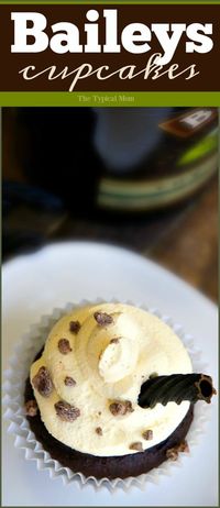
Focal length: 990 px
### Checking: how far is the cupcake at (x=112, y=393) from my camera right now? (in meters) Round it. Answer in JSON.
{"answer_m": 0.34}

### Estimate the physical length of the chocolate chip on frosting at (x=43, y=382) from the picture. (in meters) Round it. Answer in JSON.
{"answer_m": 0.01}

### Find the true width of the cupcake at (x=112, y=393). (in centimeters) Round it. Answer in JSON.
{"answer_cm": 6}

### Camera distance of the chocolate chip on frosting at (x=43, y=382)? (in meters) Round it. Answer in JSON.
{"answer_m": 0.35}

